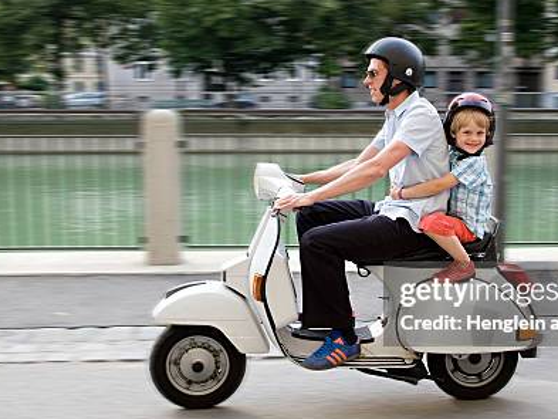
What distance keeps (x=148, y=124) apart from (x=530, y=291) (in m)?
4.05

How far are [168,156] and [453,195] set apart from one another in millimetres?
3777

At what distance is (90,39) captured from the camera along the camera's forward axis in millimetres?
44384

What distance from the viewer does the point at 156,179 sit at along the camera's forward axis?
310 inches

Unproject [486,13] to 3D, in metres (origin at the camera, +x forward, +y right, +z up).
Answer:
(44.20, 9.47, 8.96)

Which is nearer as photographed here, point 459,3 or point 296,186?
point 296,186

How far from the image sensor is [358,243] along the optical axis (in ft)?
14.4

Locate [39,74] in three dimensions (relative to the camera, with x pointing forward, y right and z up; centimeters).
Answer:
(4726, -1157, 651)

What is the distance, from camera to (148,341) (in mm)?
5872

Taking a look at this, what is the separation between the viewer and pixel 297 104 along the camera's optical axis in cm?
1156

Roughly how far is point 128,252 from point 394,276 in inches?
175

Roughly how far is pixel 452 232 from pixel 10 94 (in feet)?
35.0

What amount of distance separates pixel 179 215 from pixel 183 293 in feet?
11.2

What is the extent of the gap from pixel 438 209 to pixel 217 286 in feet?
3.58

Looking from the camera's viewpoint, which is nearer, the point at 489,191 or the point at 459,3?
the point at 489,191

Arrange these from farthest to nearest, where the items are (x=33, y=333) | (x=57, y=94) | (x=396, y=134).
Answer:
(x=57, y=94) → (x=33, y=333) → (x=396, y=134)

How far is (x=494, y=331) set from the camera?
4.52 metres

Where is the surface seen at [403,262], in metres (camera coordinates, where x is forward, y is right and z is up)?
(4.49, 0.58, -0.24)

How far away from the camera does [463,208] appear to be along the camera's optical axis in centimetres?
449

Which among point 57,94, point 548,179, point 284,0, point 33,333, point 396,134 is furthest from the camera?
point 284,0

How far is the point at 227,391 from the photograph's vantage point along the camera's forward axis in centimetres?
469

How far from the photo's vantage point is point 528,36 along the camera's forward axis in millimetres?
42606

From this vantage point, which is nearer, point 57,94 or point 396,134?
point 396,134
